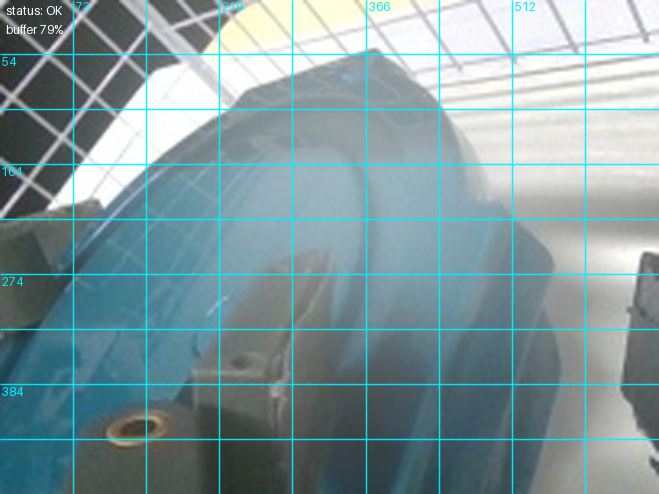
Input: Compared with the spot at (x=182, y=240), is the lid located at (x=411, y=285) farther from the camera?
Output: nope
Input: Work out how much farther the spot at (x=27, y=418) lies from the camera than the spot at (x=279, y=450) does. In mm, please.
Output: Around 93 millimeters deeper.
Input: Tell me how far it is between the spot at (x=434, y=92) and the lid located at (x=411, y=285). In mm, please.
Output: Roughly 178 millimeters in a straight line.
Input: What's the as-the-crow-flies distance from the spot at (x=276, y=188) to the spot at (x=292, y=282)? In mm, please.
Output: They're about 67 millimeters apart.
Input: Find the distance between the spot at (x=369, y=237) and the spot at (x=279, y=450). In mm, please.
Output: I'd say 54 millimeters.
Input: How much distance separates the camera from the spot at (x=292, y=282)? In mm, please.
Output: 91 millimeters from the camera.
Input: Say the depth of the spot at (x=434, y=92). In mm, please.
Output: Somewhere near 272 millimeters.
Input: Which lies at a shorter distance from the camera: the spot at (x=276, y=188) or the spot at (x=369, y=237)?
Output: Closer: the spot at (x=369, y=237)
